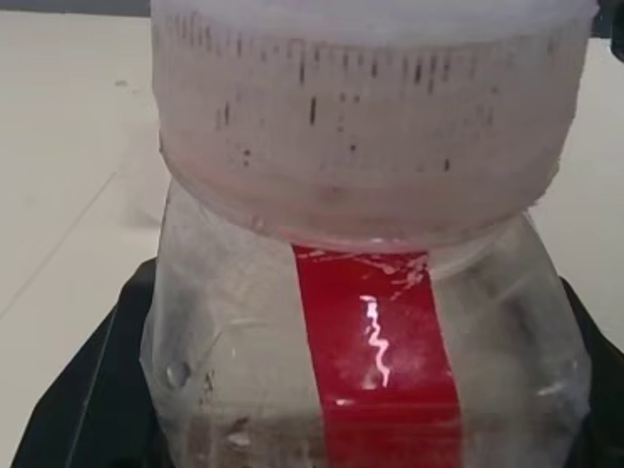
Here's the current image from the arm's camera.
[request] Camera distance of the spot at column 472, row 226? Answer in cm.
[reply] Its depth is about 6.1 cm.
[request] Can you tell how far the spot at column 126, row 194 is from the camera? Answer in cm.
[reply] 37.9 cm or so.
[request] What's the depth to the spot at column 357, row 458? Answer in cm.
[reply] Looks like 6.0 cm.
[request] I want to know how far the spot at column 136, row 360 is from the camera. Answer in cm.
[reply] Roughly 6.8 cm from the viewpoint.
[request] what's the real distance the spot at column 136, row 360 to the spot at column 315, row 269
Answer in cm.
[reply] I get 2.2 cm.
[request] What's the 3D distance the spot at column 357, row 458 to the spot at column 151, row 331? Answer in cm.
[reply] Approximately 2.4 cm.
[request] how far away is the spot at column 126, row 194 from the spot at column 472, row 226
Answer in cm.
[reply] That's roughly 34.2 cm.
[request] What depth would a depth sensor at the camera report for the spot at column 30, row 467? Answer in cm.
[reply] 5.9 cm, roughly.
